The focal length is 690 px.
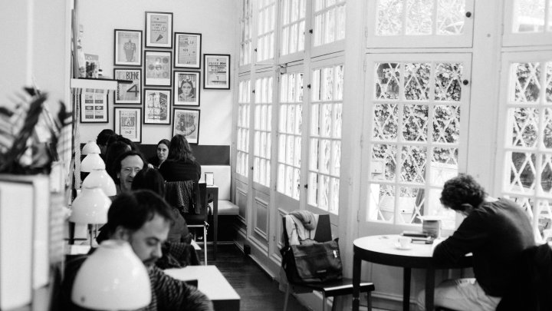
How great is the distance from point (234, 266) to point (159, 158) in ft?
6.08

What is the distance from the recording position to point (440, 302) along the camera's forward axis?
480 centimetres

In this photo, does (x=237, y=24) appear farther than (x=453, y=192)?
Yes

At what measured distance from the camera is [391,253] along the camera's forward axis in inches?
190

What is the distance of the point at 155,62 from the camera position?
31.8ft

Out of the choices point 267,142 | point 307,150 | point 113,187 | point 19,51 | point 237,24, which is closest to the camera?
point 19,51

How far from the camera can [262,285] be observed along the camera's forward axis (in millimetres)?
7289

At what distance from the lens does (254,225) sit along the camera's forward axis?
871 cm

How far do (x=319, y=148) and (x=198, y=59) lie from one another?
4.03m

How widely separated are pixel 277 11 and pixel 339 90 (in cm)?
217

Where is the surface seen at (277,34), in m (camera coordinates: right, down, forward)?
(0.02, -1.35, 7.71)

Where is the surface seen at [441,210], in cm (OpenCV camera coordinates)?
(133, 44, 550)

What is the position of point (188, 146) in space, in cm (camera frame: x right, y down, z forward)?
(-100, -10, 784)

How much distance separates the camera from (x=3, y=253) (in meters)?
1.30

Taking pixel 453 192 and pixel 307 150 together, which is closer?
pixel 453 192

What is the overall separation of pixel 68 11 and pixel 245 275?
171 inches

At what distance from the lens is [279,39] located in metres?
7.70

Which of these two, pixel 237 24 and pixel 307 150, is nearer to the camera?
pixel 307 150

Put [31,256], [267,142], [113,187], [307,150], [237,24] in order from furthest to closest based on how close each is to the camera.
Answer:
[237,24], [267,142], [307,150], [113,187], [31,256]

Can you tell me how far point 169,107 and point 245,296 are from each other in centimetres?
391

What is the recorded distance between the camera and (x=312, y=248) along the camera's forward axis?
538 centimetres

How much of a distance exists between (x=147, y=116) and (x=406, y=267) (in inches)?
226

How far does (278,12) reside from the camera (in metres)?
7.67
